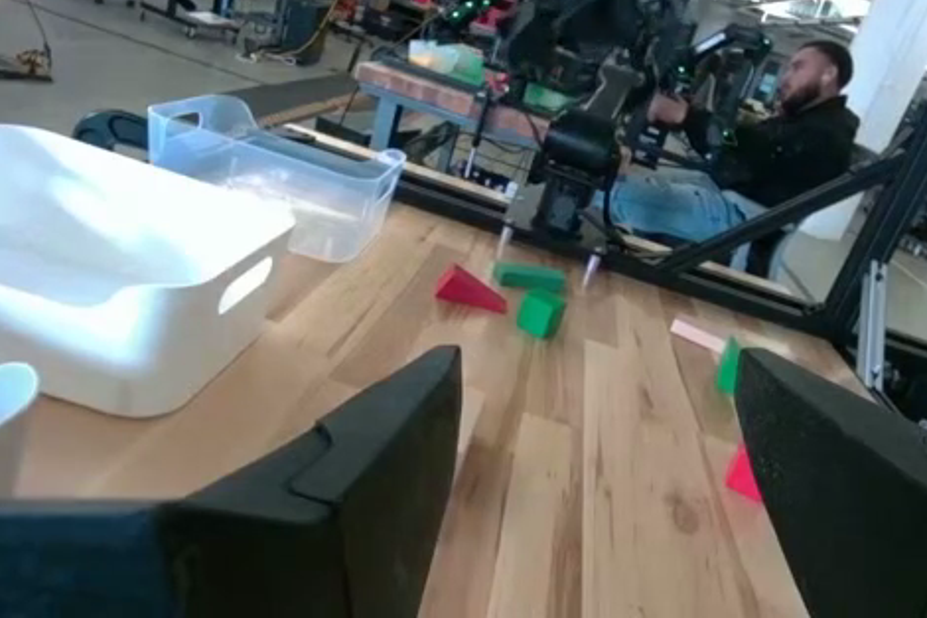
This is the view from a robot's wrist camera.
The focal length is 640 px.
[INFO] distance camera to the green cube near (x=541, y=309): 0.55 m
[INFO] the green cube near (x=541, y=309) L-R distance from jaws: left: 0.02 m
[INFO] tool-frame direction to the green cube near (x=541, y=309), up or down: down
